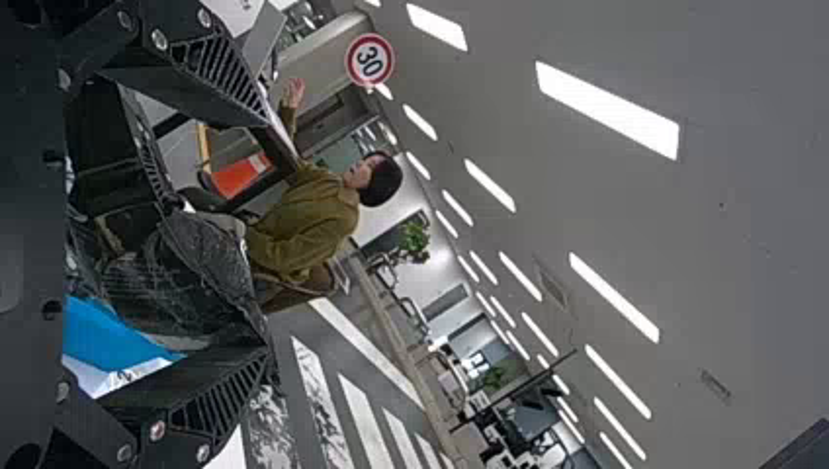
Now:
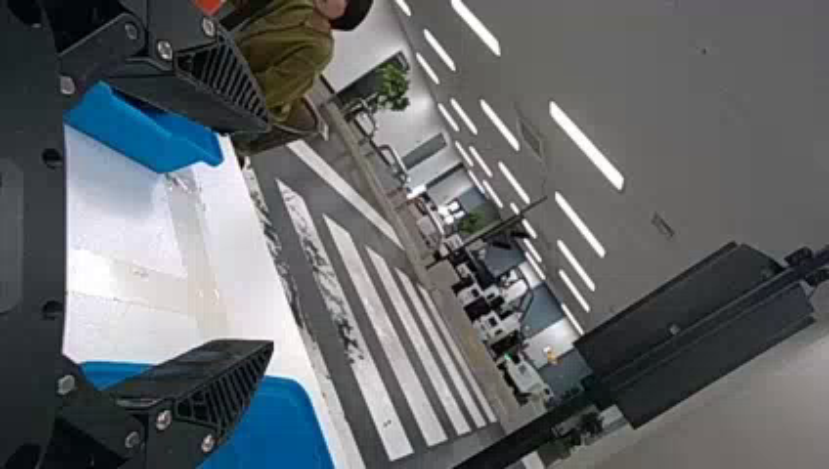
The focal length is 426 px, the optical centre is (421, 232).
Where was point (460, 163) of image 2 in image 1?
[482, 313]
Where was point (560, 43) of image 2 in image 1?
[573, 200]
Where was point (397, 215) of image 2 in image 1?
[418, 371]
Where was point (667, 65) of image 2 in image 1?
[685, 218]
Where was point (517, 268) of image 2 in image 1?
[551, 430]
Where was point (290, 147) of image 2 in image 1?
[311, 304]
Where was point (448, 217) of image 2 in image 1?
[472, 371]
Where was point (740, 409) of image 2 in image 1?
out of view
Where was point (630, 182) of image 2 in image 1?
[667, 335]
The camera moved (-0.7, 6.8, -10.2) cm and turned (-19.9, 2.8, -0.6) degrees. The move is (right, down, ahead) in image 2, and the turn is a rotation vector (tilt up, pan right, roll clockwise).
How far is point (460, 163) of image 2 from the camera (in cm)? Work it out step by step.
In image 1: (482, 313)
Lens distortion: small
With the camera's turn undone = (482, 313) rotated by (19.9, -2.8, 0.6) degrees = (460, 164)
Shift in y = 164 - 163 = 1 px, too small to triangulate
Estimated depth ~ 747.7 cm
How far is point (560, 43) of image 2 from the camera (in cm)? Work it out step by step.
In image 1: (573, 200)
Lens distortion: small
With the camera's turn undone = (573, 200) rotated by (19.9, -2.8, 0.6) degrees = (564, 44)
Shift in x = 564 - 560 = 4 px, too small to triangulate
Estimated depth ~ 401.5 cm
